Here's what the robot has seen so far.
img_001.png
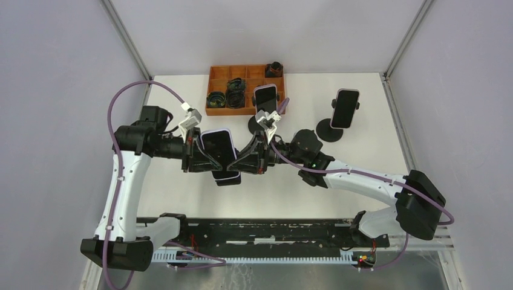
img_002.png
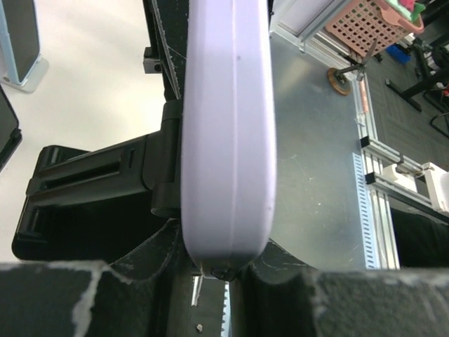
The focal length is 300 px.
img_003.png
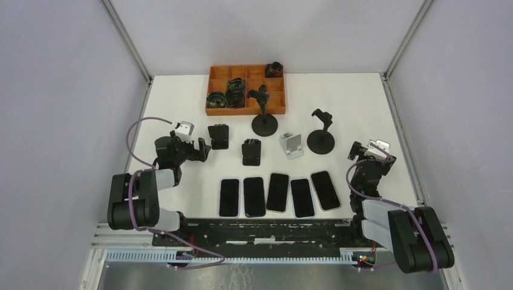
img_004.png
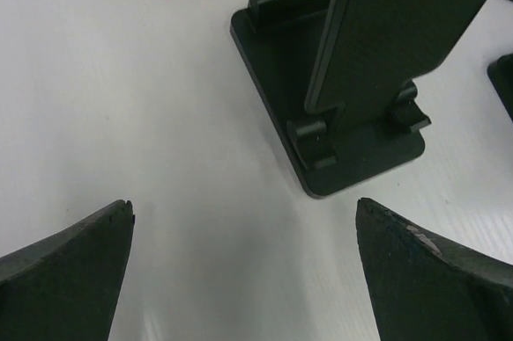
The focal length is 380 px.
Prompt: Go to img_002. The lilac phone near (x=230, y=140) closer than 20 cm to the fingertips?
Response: Yep

